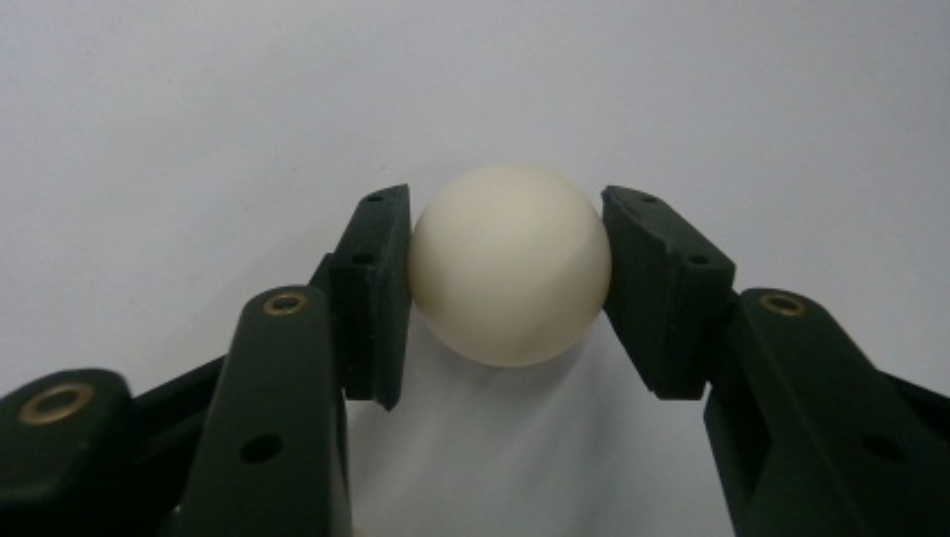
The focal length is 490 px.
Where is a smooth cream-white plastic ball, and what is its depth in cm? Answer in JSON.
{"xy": [509, 249], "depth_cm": 7.6}
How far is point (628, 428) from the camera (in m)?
0.11
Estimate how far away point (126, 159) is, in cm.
12.1
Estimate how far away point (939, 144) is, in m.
0.15
